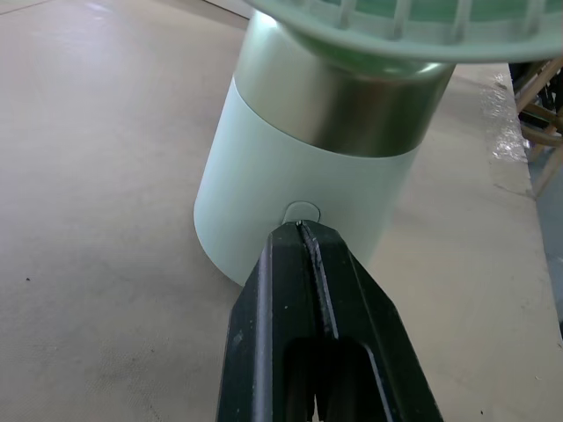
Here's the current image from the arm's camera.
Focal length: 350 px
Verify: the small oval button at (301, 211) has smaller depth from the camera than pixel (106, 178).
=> Yes.
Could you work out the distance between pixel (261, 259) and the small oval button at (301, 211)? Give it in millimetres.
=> 27
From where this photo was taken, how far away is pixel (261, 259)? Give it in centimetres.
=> 8.0
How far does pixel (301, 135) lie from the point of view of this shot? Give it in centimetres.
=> 9.2
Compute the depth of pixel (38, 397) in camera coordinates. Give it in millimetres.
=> 95
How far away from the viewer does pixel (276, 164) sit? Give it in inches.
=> 3.9
